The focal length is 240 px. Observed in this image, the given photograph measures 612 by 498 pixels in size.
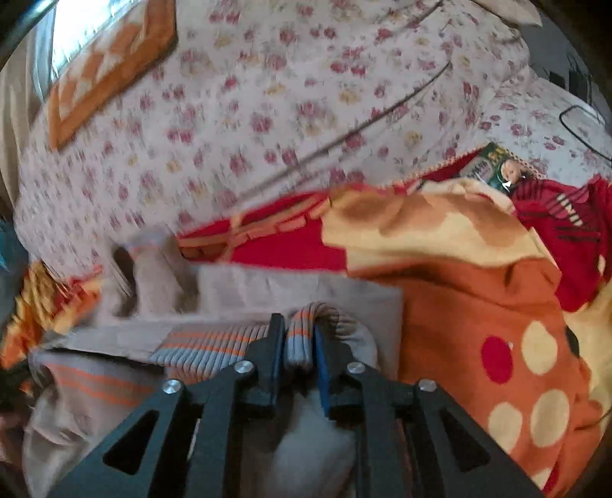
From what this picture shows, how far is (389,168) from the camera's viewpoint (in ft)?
0.874

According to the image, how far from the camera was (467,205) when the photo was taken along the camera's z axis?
0.145 meters

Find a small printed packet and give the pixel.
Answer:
(493, 169)

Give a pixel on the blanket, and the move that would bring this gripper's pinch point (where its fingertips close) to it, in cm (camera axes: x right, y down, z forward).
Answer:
(459, 299), offset (10.6, -1.2, -0.3)

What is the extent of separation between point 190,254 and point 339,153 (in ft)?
0.750

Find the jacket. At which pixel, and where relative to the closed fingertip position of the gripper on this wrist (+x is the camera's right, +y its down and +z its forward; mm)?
(287, 284), offset (-8, -20, 46)

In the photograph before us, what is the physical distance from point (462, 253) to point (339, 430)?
0.462ft

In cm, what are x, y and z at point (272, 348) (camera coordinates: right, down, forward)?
(-1.0, 3.7, 9.4)

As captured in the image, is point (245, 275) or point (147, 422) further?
point (245, 275)

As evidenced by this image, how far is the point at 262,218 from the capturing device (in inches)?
10.89

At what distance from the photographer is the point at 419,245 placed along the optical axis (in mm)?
159

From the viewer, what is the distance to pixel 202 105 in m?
0.265

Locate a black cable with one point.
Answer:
[560, 118]

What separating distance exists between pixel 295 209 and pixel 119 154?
32.8 cm

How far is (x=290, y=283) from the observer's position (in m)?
0.175

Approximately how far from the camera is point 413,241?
163mm

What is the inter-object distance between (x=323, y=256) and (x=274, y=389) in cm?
15.0

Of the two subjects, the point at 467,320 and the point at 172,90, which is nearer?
the point at 467,320

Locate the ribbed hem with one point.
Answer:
[214, 341]

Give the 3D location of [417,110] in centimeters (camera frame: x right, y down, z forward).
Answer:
(15.6, -19.5, 22.7)

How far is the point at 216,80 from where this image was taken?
255 millimetres

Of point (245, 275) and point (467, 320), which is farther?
point (245, 275)

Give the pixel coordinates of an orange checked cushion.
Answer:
(111, 73)
